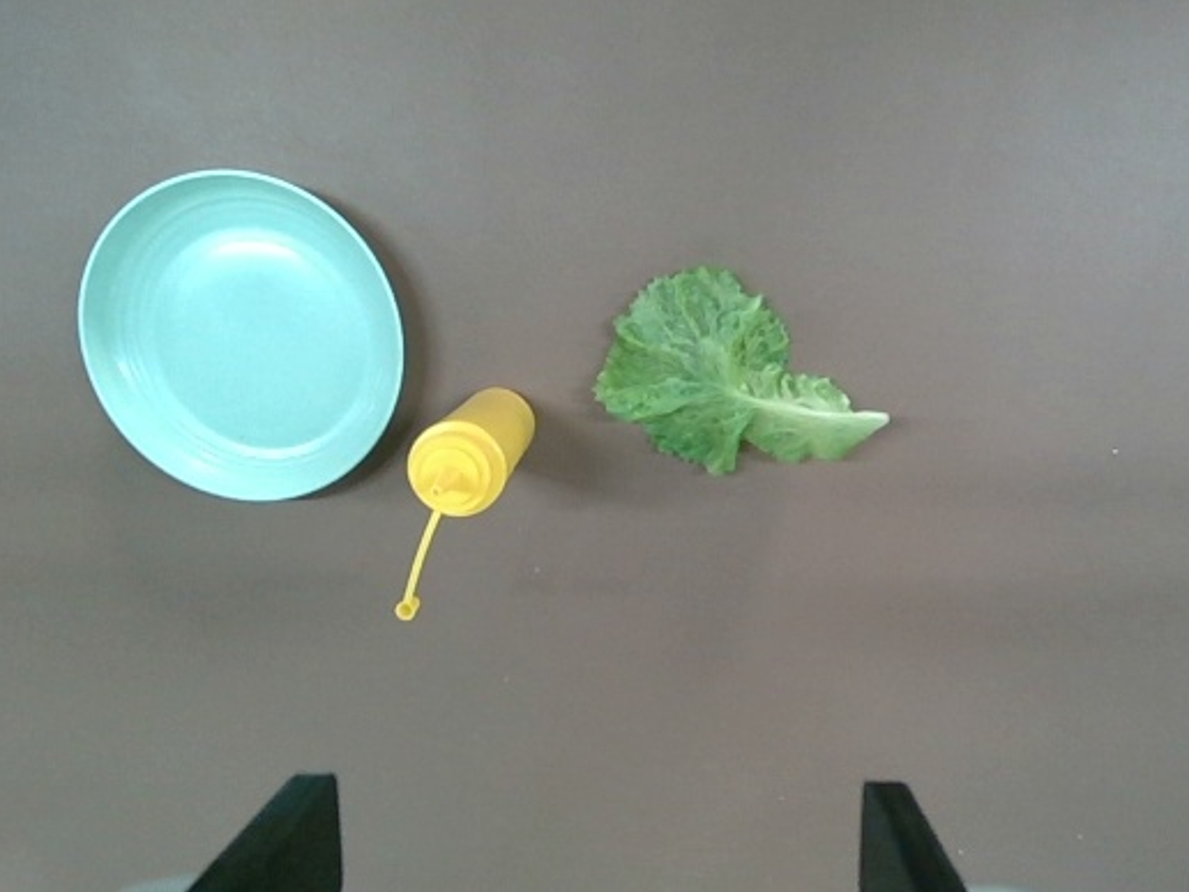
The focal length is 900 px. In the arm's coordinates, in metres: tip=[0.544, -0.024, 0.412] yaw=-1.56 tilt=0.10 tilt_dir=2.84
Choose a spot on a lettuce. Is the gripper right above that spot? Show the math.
Lettuce: pixel (717, 374)
Spot straight below the gripper: (663, 435)
Gap right in the image ≈ 0.034 m
Gap up in the image ≈ 0.040 m
Image right, in the arm's axes = (cos(yaw), sin(yaw)) = (cos(-1.56), sin(-1.56)) = (0.011, -1.000)
Image up, in the arm's axes = (-sin(yaw), cos(yaw)) = (1.000, 0.011)
Move = gap right · image right + gap up · image up = 0.034 · (0.011, -1.000) + 0.040 · (1.000, 0.011) = (0.040, -0.034) m
New position = tip + move = (0.544, -0.024) + (0.040, -0.034) = (0.584, -0.058) m
Length of the move = √(0.040² + (-0.034)²) = 0.052 m
Lined up (within 0.02 m)? 0.052 ≥ 0.02, so no
